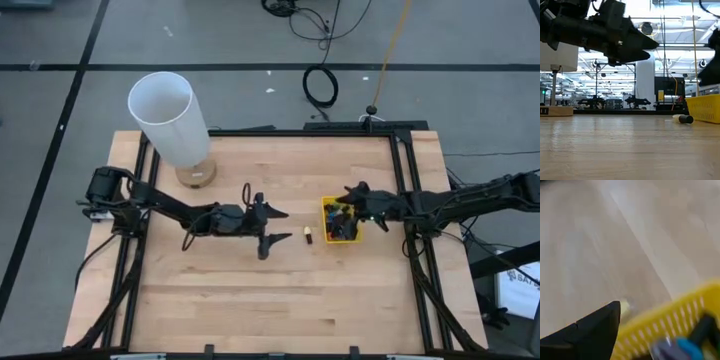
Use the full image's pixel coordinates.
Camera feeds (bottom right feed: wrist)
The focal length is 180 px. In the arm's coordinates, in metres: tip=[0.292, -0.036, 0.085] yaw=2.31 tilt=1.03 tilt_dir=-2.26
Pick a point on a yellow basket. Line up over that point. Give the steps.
Yellow basket: pixel (663, 317)
Spot straight below the gripper: (680, 336)
Error right in the picture ~ -0.012 m
Error up in the picture ~ 0.012 m
Picture right, in the arm's axes = (cos(yaw), sin(yaw)) = (cos(2.31), sin(2.31)) = (-0.674, 0.739)
Picture up, in the arm's axes = (-sin(yaw), cos(yaw)) = (-0.739, -0.674)
Move = error right * picture right + error up * picture up = -0.012 * (-0.674, 0.739) + 0.012 * (-0.739, -0.674) = (-0.001, -0.017) m
Goal = tip + move = (0.292, -0.036) + (-0.001, -0.017) = (0.291, -0.053) m
Distance to move = sqrt((-0.001)**2 + (-0.017)**2) = 0.017 m
Lined up already (within 0.02 m)? 0.017 < 0.02, so yes
